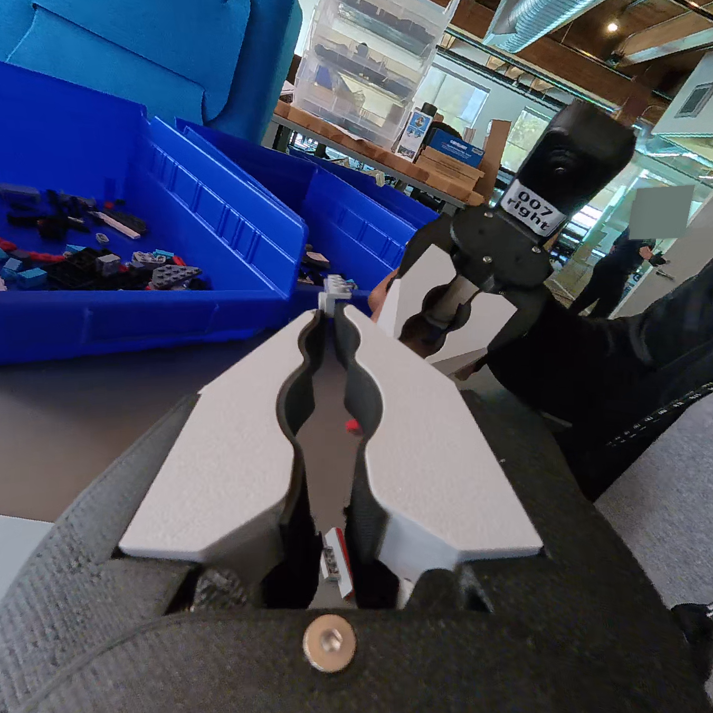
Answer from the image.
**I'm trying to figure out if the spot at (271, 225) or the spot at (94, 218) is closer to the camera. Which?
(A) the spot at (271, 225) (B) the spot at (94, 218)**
(A)

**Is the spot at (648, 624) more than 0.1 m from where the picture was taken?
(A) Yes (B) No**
(B)

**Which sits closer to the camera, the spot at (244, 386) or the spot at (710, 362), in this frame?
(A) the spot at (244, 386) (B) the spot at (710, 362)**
(A)

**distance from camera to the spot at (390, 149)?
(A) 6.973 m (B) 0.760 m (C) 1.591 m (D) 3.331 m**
(C)

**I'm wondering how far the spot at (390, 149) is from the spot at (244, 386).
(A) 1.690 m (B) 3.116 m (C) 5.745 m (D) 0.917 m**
(A)

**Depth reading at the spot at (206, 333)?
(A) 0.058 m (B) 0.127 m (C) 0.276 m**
(C)

